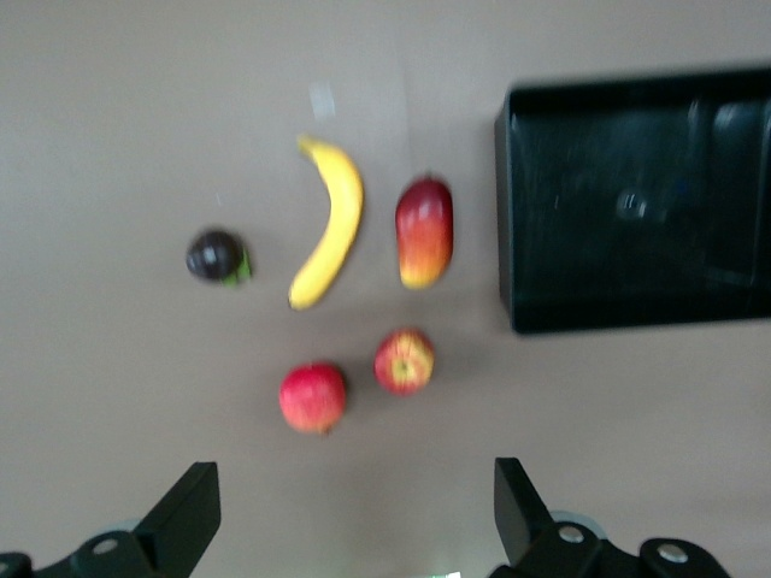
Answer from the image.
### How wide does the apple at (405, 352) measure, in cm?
7.7 cm

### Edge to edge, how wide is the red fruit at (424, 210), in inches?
2.3 in

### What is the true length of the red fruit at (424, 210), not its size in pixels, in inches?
4.6 in

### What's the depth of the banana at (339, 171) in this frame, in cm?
49.9 cm

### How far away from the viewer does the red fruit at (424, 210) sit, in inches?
18.9 in

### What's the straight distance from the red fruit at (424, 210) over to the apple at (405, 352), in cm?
15.6 cm

